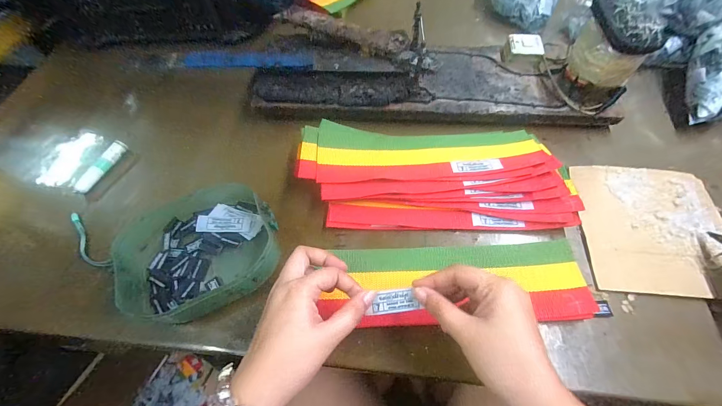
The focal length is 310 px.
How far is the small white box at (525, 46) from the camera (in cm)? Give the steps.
Edges: (500, 50), (543, 45)
Physical size ≈ 6.6 cm
Size in pixels = sqrt((543 - 500)^2 + (50 - 45)^2) = 43 px
Distance = focal length * physical size / size in pixels = 310 * 6.6 / 43 = 47.6 cm
